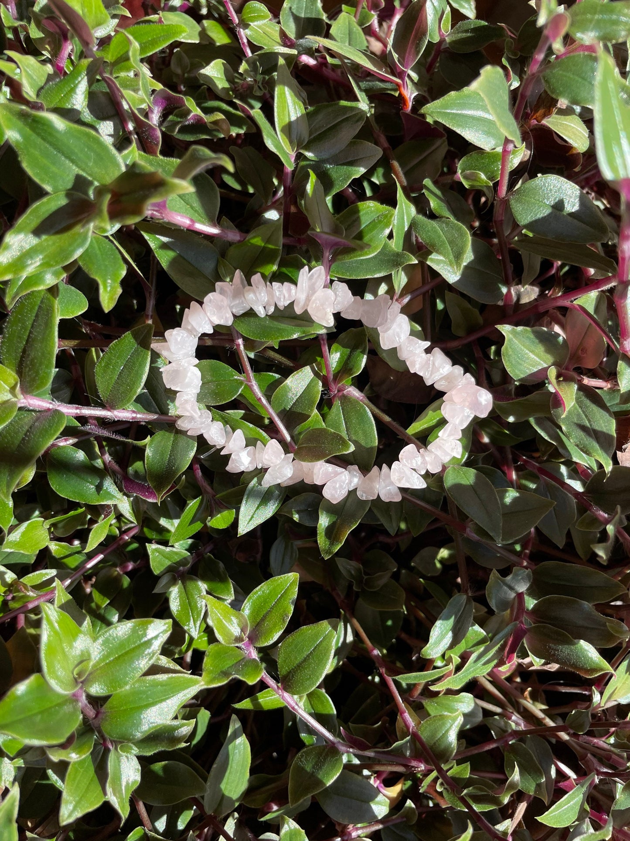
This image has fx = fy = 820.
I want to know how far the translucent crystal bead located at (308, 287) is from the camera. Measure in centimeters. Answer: 17.5
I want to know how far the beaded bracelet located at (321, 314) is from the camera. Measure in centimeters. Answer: 17.4
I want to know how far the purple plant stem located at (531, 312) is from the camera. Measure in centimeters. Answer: 19.1
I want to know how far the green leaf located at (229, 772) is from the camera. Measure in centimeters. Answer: 18.5
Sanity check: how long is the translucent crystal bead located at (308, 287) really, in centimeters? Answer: 1.1
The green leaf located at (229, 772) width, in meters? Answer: 0.009
